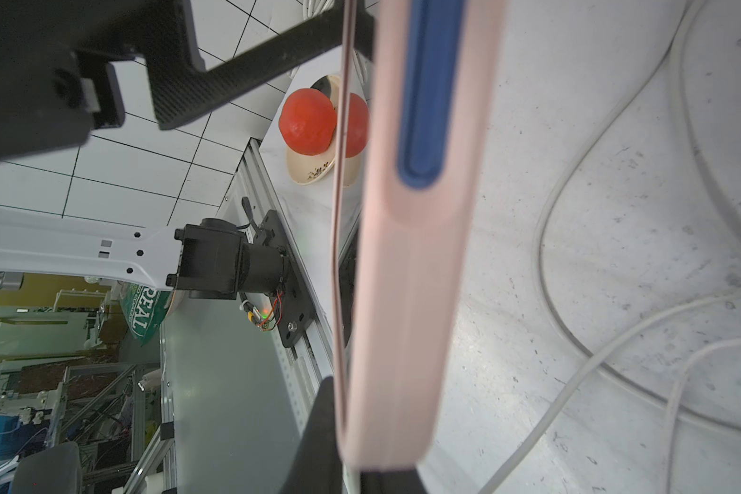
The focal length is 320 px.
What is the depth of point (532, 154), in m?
0.246
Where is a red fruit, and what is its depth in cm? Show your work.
Pixel: (309, 114)
Edge pixels: (299, 152), (316, 90)
Span in pixels = √((316 - 299)² + (152 - 90)²) = 64 px
Physical span ≈ 8.2 cm
Depth = focal length · physical span / span in pixels = 320 · 8.2 / 64 = 41.0 cm
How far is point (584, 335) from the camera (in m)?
0.201
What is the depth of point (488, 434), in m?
0.230
